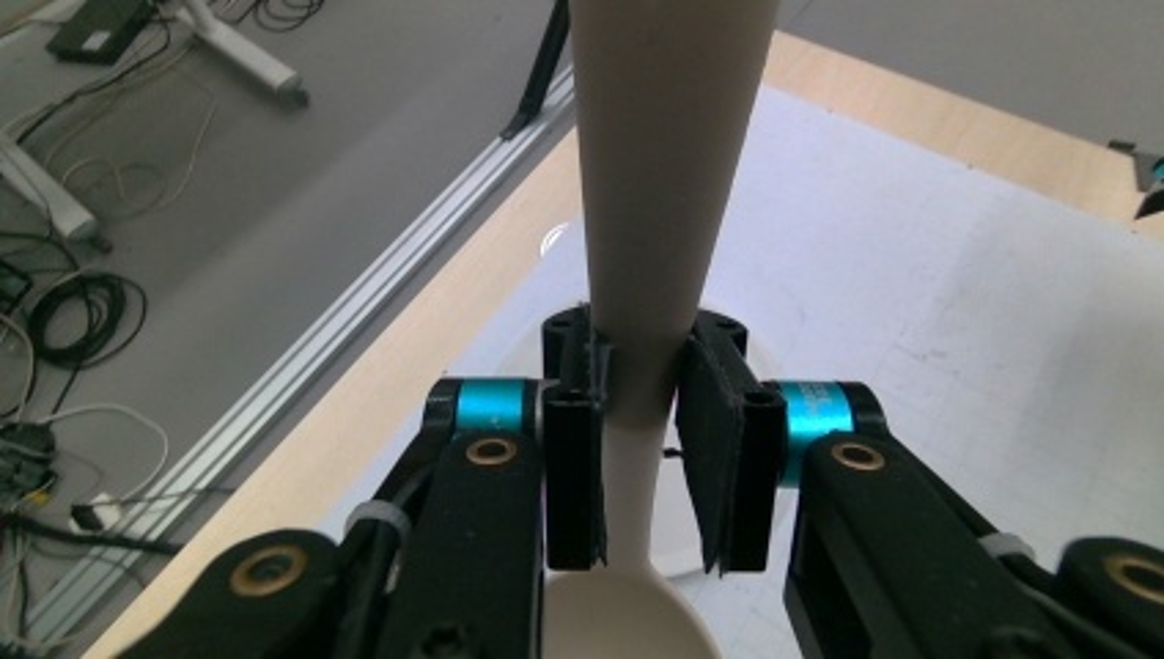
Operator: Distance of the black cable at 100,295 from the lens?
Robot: 1286 mm
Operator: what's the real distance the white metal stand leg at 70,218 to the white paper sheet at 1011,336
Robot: 1668 mm
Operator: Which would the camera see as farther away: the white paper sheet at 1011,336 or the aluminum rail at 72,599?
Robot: The aluminum rail
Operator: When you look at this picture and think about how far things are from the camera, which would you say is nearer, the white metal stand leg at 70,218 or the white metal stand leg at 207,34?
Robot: The white metal stand leg at 70,218
